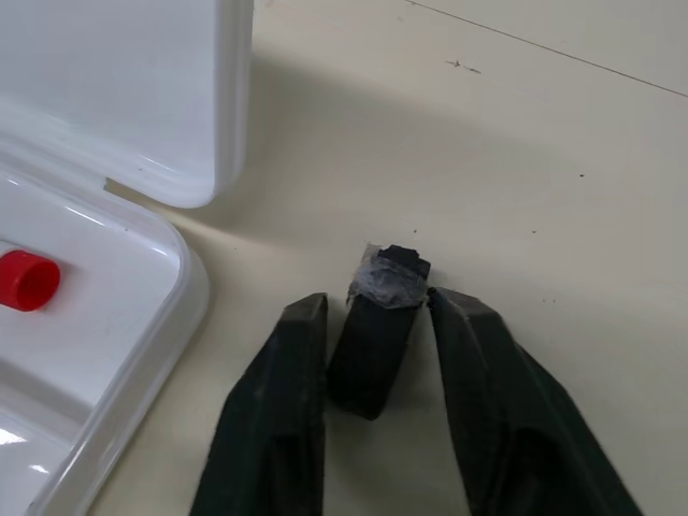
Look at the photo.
Can you tell if the small dark cylinder at pixel (x=378, y=328) is more than 50 millimeters away from the camera? (Y/N) Y.
Need depth of the point at (x=433, y=346) from the camera. 106 millimeters.
Let me know the depth of the point at (x=674, y=101). 160 millimeters.
